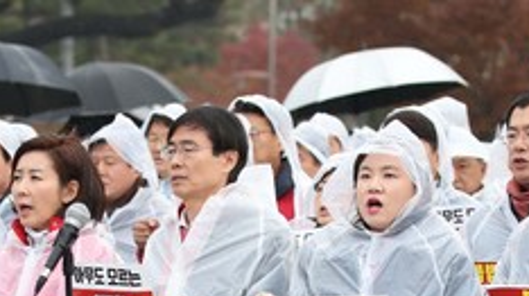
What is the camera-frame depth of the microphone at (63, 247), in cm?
649.2
